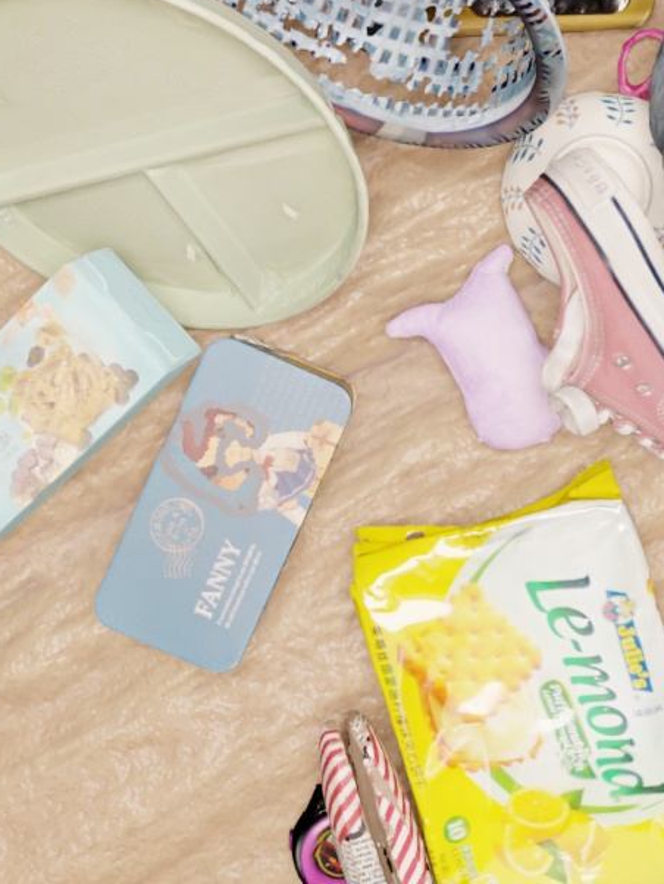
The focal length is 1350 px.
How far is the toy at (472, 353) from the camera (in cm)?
74.8
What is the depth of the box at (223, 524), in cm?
73.3
